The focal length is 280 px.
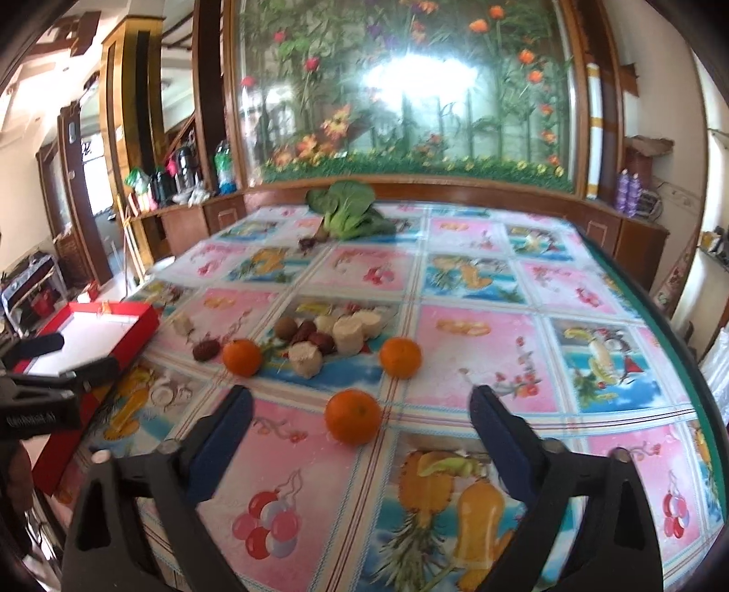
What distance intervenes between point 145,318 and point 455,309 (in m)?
0.335

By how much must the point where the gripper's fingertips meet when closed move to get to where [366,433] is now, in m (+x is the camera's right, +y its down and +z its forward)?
(0.002, 0.035, 0.020)

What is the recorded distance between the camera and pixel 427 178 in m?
1.109

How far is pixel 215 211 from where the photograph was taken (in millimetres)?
1286

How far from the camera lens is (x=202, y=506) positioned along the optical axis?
0.117 m

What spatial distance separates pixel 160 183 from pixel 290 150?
833 mm

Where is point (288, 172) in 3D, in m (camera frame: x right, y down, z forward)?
(-0.364, -0.682, 1.260)

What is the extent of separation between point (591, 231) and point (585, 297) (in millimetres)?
1108

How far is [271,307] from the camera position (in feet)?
0.973

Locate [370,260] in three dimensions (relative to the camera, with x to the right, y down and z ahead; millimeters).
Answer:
(13, -65, 379)

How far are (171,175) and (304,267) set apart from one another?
5.461ft

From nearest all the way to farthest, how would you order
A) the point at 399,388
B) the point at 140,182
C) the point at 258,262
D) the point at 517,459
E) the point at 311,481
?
the point at 517,459
the point at 311,481
the point at 399,388
the point at 258,262
the point at 140,182

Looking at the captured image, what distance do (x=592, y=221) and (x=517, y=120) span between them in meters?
0.585

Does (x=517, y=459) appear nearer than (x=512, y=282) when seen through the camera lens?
Yes

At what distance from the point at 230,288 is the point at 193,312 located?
0.062 m

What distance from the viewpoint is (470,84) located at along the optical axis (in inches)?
34.89

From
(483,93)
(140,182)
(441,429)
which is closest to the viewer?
(441,429)

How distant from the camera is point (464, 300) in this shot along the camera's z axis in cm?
28.5

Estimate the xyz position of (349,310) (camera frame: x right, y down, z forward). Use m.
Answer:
(-0.012, 0.002, 0.282)

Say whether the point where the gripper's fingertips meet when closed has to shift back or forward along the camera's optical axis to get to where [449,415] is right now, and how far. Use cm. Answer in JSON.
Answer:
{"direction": "forward", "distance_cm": 4.3}

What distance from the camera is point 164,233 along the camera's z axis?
167.9 centimetres

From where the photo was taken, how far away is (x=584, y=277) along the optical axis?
1.029 feet

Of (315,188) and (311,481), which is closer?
(311,481)

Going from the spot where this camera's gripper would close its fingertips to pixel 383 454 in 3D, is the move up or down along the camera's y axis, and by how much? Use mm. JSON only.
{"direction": "down", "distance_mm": 52}

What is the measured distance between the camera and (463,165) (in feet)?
3.578

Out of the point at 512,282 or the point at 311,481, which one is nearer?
the point at 311,481

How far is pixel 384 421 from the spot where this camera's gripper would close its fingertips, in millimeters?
61
